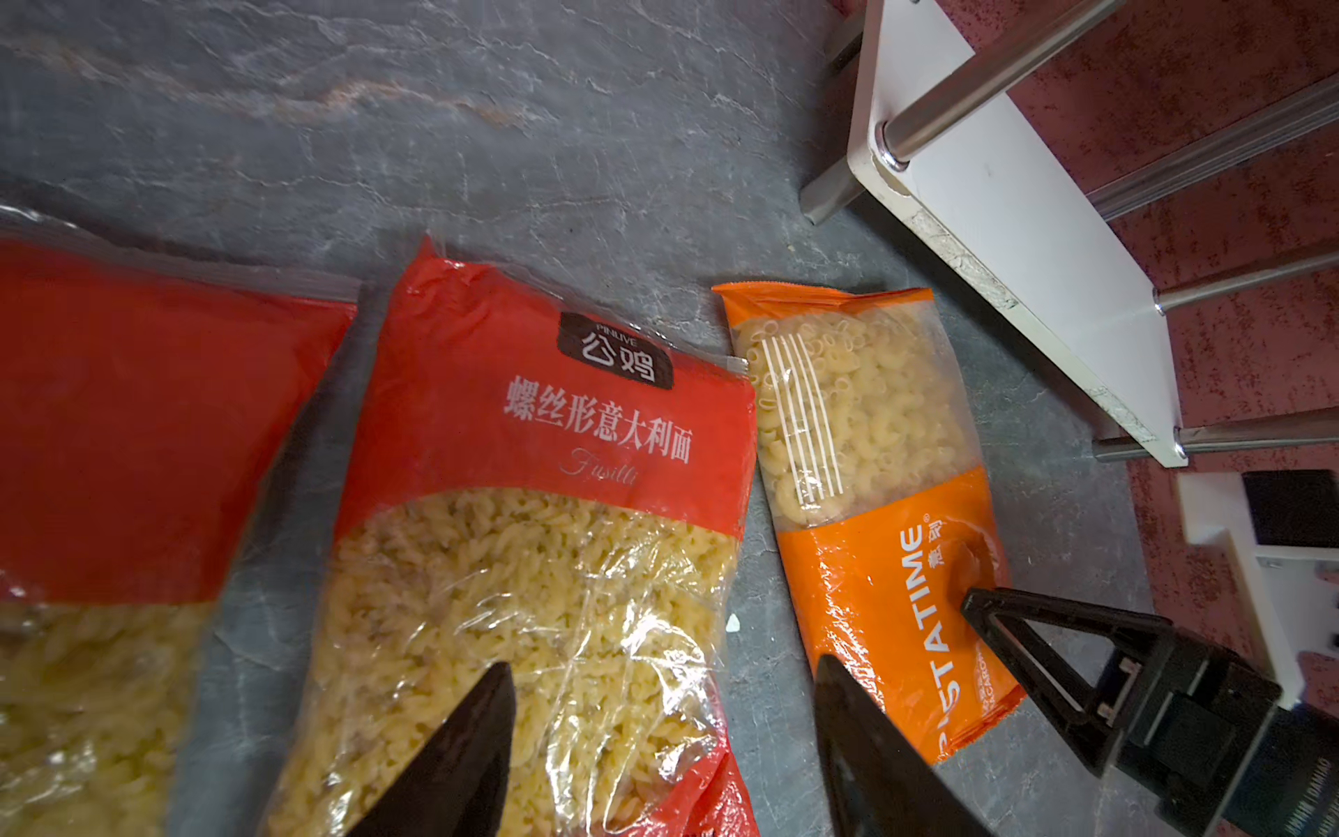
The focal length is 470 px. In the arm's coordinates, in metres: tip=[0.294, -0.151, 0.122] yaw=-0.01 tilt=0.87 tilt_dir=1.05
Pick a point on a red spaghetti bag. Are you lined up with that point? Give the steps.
Red spaghetti bag: at (551, 469)
Where the gripper would land if lowered vertically: (546, 634)
Error right in the picture ≈ -0.004 m
Error up in the picture ≈ 0.051 m
Picture right, in the arm's axes = (cos(yaw), sin(yaw)) = (cos(-0.01), sin(-0.01)) = (1.000, -0.010)
Picture up, in the arm's axes = (-sin(yaw), cos(yaw)) = (0.010, 1.000)
Move = error right × picture right + error up × picture up = -0.004 × (1.000, -0.010) + 0.051 × (0.010, 1.000) = (-0.003, 0.051) m
Goal = tip + move = (0.294, -0.151) + (-0.003, 0.051) = (0.291, -0.100) m
Length of the move = √((-0.003)² + 0.051²) = 0.051 m
Lined up (within 0.02 m)? 0.051 ≥ 0.02, so no
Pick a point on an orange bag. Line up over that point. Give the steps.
Orange bag: at (867, 431)
Where the gripper would land if lowered vertically: (546, 634)
Error right in the picture ≈ 0.183 m
Error up in the picture ≈ 0.087 m
Picture right, in the arm's axes = (cos(yaw), sin(yaw)) = (cos(-0.01), sin(-0.01)) = (1.000, -0.010)
Picture up, in the arm's axes = (-sin(yaw), cos(yaw)) = (0.010, 1.000)
Move = error right × picture right + error up × picture up = 0.183 × (1.000, -0.010) + 0.087 × (0.010, 1.000) = (0.184, 0.085) m
Goal = tip + move = (0.294, -0.151) + (0.184, 0.085) = (0.478, -0.066) m
Length of the move = √(0.184² + 0.085²) = 0.203 m
Lined up before moving (within 0.02 m)? 0.203 ≥ 0.02, so no
